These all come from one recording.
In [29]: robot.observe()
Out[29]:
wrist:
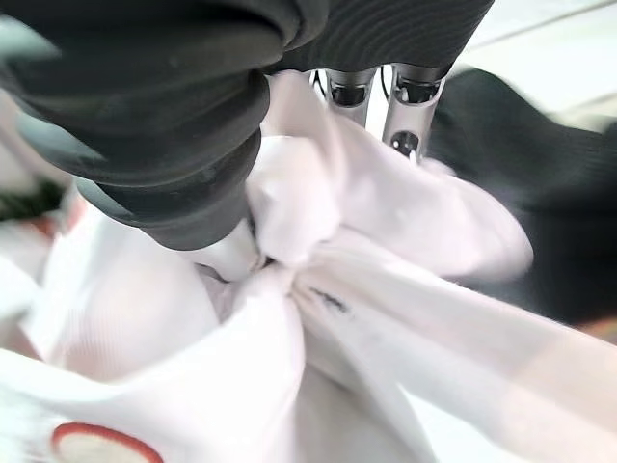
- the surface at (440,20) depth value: 8.3 cm
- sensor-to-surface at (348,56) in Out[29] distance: 9.1 cm
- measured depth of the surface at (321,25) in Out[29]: 6.2 cm
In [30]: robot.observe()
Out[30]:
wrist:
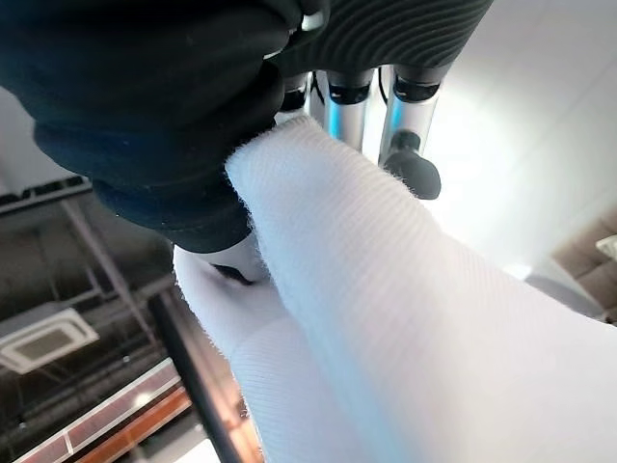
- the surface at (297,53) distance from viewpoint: 8.3 cm
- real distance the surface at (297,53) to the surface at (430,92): 6.8 cm
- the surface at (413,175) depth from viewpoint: 14.0 cm
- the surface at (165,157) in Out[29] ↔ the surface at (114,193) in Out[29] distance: 2.0 cm
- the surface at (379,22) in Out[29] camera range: 7.9 cm
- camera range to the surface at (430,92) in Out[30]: 12.3 cm
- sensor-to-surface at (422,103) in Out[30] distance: 12.8 cm
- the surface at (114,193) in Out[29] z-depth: 7.0 cm
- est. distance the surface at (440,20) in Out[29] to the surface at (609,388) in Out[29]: 13.0 cm
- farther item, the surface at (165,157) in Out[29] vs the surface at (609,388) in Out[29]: the surface at (609,388) in Out[29]
